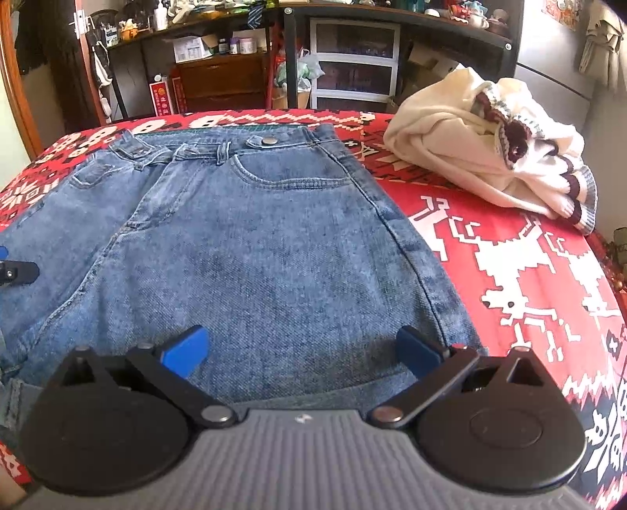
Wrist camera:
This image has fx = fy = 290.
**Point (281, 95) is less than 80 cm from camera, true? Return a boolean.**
false

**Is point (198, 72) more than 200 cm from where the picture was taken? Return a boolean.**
false

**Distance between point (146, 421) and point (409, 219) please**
23.3 cm

